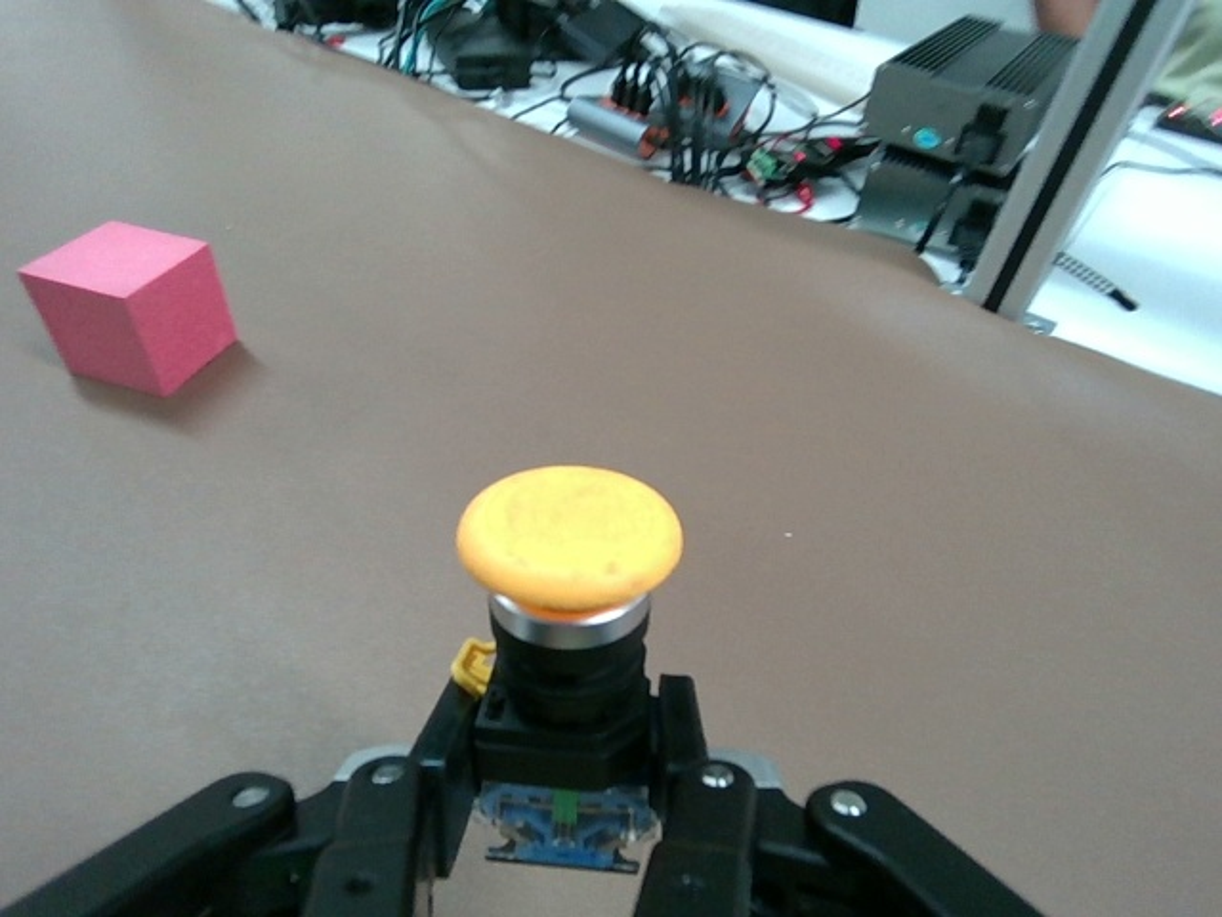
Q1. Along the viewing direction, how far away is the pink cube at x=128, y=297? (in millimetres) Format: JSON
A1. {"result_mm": 336}

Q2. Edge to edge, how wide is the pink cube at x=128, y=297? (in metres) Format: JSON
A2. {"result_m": 0.086}

